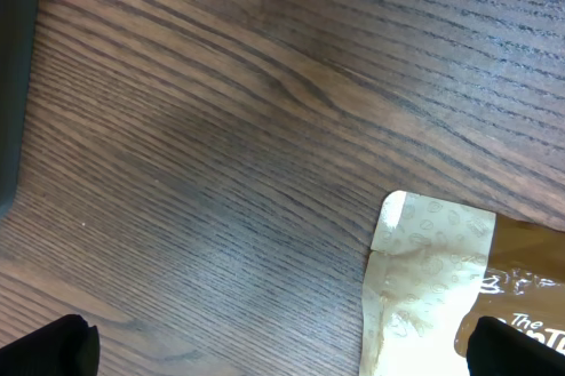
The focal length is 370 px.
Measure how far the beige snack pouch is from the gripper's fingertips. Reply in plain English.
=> 10.6 centimetres, roughly.
